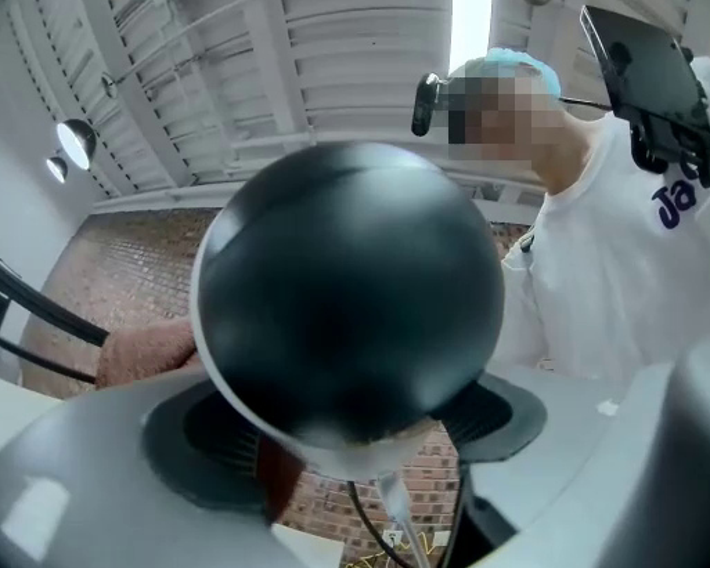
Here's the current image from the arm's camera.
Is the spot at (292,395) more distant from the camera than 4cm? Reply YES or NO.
YES

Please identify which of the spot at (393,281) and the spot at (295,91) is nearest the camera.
the spot at (393,281)

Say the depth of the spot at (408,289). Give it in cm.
7.3cm

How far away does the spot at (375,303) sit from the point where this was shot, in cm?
7.3cm

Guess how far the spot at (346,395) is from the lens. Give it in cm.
8.0cm

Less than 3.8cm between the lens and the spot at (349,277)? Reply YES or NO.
NO

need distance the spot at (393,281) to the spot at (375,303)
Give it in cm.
1.0cm

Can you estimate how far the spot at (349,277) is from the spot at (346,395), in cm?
4.8cm

